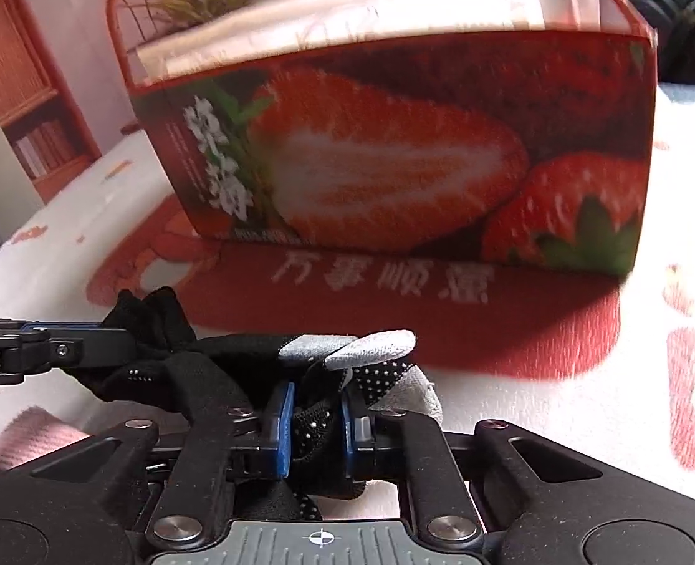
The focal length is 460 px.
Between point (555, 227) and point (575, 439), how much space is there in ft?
0.34

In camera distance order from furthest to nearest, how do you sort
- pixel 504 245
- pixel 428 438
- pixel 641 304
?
pixel 504 245, pixel 641 304, pixel 428 438

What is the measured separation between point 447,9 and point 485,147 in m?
0.07

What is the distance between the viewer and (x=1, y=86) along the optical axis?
72.3 centimetres

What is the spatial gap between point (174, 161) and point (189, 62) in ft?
0.25

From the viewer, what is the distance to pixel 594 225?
206mm

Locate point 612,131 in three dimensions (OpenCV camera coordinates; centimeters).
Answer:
(11.6, -6.5, 17.1)

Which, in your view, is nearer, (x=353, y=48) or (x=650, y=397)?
(x=650, y=397)

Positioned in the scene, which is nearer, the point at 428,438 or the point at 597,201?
the point at 428,438

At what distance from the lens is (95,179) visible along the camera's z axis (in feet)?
1.79

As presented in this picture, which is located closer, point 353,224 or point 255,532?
point 255,532

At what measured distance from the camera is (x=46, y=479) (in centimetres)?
6.2

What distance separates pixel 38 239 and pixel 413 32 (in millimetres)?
480

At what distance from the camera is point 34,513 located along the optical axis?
50 millimetres

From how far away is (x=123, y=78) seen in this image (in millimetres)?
791

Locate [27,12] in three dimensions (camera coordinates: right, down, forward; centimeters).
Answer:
(-62.6, -54.3, 64.5)

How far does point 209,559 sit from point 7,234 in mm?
1634

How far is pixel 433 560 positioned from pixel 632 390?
16.7 cm

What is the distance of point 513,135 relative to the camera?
195 millimetres

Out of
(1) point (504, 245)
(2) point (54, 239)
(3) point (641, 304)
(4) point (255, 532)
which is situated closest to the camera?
(4) point (255, 532)

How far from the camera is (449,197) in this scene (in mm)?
233

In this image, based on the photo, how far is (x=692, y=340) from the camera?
0.585ft

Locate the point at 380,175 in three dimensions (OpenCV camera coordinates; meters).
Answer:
(0.018, -0.056, 0.242)
